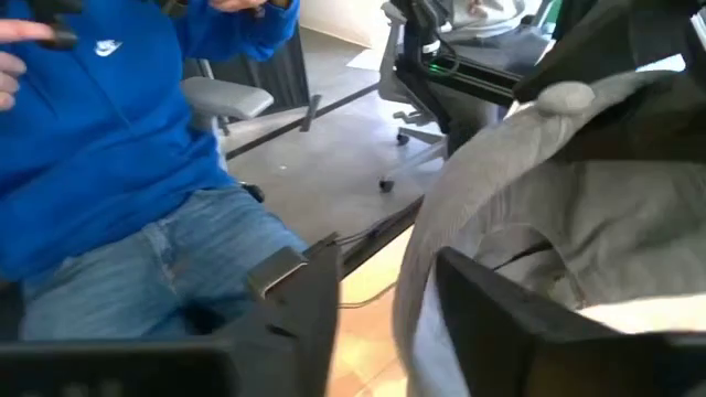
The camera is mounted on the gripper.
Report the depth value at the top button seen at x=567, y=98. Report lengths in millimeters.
121 millimeters.

